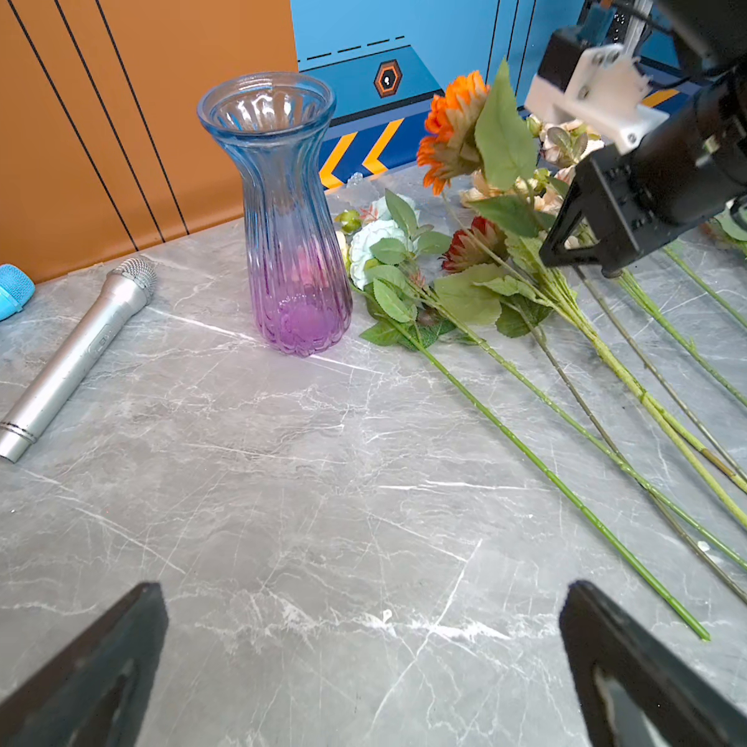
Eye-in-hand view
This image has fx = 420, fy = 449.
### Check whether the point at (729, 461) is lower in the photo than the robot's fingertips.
No.

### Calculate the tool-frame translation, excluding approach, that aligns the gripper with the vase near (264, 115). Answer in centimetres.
Left 8.1 cm, up 10.5 cm.

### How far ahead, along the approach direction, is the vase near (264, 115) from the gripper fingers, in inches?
12.6 in.

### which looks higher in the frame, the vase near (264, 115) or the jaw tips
The vase near (264, 115).

